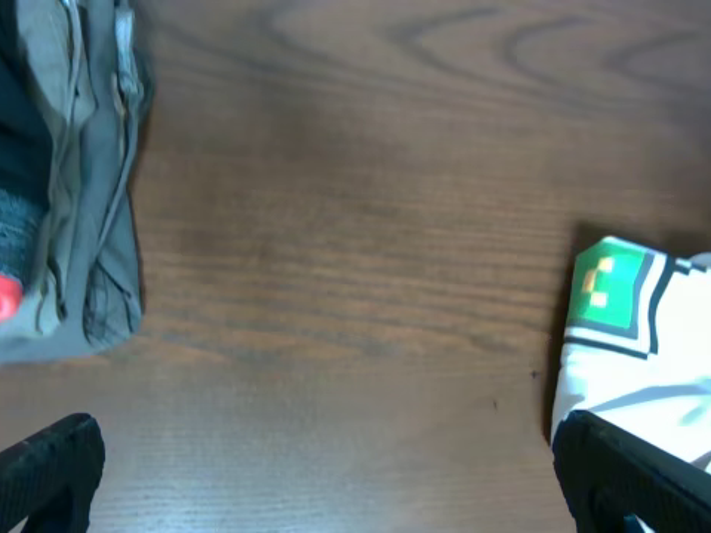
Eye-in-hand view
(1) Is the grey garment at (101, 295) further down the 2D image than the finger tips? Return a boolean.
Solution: false
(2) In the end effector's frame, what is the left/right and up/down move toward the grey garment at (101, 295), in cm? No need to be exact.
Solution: left: 14 centimetres / down: 7 centimetres
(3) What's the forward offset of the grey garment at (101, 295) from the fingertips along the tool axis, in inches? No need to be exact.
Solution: 7 inches
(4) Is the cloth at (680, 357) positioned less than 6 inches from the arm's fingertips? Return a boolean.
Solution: false
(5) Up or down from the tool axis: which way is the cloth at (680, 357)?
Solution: down
